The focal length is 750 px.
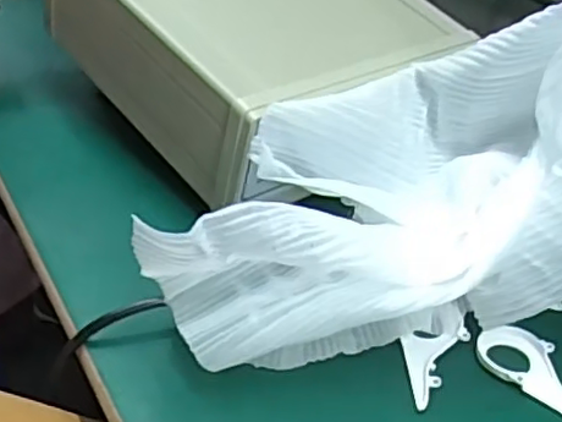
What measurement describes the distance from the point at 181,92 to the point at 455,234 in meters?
0.209

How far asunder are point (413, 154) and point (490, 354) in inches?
5.81

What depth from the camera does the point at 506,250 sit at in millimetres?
453

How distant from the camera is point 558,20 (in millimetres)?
444

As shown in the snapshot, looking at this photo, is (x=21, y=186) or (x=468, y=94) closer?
(x=468, y=94)

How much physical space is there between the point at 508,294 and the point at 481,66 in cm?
15.2

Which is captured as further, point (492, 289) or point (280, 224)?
point (492, 289)

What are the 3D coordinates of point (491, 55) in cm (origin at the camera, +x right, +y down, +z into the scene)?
(13.7, -10.1, 48.7)

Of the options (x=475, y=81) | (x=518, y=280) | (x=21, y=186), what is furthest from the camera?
(x=21, y=186)

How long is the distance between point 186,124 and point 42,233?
0.412 feet

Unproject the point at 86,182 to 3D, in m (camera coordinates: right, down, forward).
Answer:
(-0.148, -0.021, 0.575)

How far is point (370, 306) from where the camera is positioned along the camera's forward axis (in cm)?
42.0

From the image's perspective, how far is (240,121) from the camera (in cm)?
48.1

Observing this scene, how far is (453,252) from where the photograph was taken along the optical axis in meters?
0.462

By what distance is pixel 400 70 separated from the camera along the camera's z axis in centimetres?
54.3

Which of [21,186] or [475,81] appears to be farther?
[21,186]

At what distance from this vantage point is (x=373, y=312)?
1.376 ft

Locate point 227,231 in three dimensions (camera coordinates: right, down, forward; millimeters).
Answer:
(-27, 11, 389)

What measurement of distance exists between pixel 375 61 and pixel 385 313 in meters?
0.211

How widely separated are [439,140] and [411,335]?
0.156 metres

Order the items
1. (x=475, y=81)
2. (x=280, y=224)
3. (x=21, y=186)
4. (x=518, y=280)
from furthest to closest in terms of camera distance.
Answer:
1. (x=21, y=186)
2. (x=475, y=81)
3. (x=518, y=280)
4. (x=280, y=224)

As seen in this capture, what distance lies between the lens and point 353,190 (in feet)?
1.635

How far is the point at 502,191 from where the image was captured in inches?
18.51
